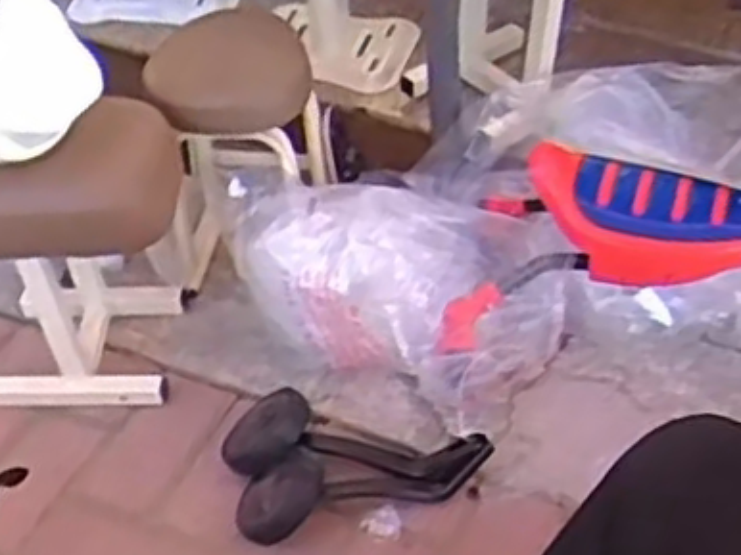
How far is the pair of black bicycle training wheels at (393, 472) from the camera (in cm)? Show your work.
Edges: (235, 510), (494, 445)
Physical size ≈ 29.1 cm
Size in the image = √((494 - 235)² + (510 - 445)²) = 267 px
Focal length ≈ 1150 px
Depth = focal length × physical size / size in the image = 1150 × 29.1 / 267 = 125.3 cm
